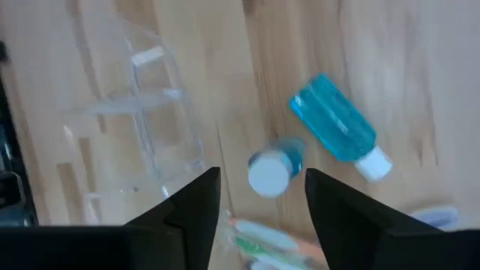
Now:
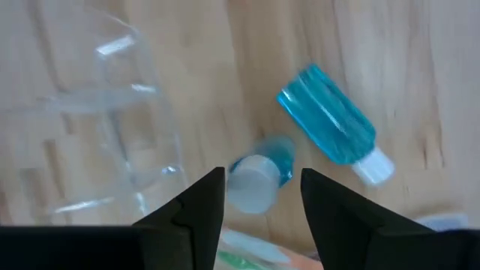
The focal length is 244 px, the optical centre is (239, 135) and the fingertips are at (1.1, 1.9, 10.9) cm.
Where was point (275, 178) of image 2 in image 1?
[287, 170]
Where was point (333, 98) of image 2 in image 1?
[338, 104]
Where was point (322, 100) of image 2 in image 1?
[329, 105]
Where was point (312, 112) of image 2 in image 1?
[320, 116]
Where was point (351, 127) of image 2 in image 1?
[354, 130]
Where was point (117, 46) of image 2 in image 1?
[148, 55]
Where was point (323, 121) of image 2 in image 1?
[329, 123]
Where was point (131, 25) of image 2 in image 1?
[161, 36]
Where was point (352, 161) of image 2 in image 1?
[354, 159]
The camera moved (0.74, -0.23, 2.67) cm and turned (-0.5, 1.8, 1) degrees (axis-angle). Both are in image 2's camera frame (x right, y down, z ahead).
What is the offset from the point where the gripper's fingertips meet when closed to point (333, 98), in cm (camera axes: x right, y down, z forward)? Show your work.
Same point in image 1: (338, 104)
Lens distortion: small
Without the rotation = (338, 104) rotated by (0.5, -1.8, -1) degrees = (329, 101)
Parallax in x = 329 − 333 = -4 px, too small to triangulate
Depth by eye ≈ 16.3 cm
Right of the camera = (x − centre x) × depth ÷ focal length = (333 − 239) × 16.3 ÷ 244 = 6.3 cm
Down from the camera = (y − centre y) × depth ÷ focal length = (98 − 135) × 16.3 ÷ 244 = -2.5 cm
From the fingertips = (right, down, depth) − fingertips = (6.3, -2.5, 16.3) − (1.1, 1.9, 10.9) = (5.2, -4.4, 5.4) cm
Would closing now pinch that exact spot? no
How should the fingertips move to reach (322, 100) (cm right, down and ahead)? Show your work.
Same point in image 1: (329, 105)
Lens distortion: small
Without the rotation = (329, 105) rotated by (0.5, -1.8, -1) degrees = (320, 102)
Parallax in x = 320 − 322 = -2 px, too small to triangulate
Depth by eye ≈ 16.3 cm
Right of the camera = (x − centre x) × depth ÷ focal length = (322 − 239) × 16.3 ÷ 244 = 5.5 cm
Down from the camera = (y − centre y) × depth ÷ focal length = (100 − 135) × 16.3 ÷ 244 = -2.3 cm
From the fingertips = (right, down, depth) − fingertips = (5.5, -2.3, 16.3) − (1.1, 1.9, 10.9) = (4.4, -4.2, 5.4) cm
Would closing now pinch that exact spot? no
